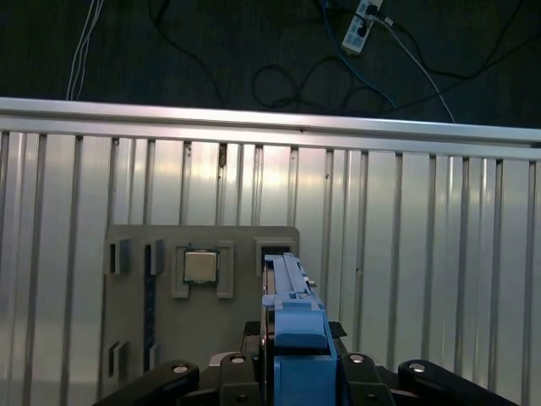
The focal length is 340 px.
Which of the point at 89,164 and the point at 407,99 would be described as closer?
the point at 89,164

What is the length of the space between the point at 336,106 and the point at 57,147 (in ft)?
3.405

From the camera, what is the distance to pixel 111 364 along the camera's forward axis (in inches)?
13.24

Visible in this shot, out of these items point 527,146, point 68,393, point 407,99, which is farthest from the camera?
point 407,99

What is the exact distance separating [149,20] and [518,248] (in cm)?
133.1

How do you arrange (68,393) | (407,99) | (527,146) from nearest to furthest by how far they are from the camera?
1. (68,393)
2. (527,146)
3. (407,99)

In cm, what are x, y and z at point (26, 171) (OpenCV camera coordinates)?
(-26.7, -4.0, 36.5)

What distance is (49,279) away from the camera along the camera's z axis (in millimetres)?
364

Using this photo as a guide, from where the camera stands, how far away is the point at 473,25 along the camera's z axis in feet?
4.149

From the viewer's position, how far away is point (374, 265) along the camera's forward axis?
1.239 feet

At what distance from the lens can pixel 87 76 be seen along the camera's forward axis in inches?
47.64

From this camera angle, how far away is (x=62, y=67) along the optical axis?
121.0 cm

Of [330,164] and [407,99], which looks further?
[407,99]

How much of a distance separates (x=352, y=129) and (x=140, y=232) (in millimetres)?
260

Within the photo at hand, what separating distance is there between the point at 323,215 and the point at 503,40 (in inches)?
54.44

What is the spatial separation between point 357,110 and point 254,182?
3.236ft

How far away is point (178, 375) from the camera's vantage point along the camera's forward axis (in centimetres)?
10.6

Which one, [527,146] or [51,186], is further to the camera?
[527,146]

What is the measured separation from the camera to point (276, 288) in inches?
6.96

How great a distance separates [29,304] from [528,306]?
1.844ft

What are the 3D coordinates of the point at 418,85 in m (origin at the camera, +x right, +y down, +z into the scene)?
(0.559, -0.458, 1.248)

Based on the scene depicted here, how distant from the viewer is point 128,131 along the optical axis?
37.0 cm

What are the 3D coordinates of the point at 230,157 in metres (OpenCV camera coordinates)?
(-0.043, -0.056, 0.375)
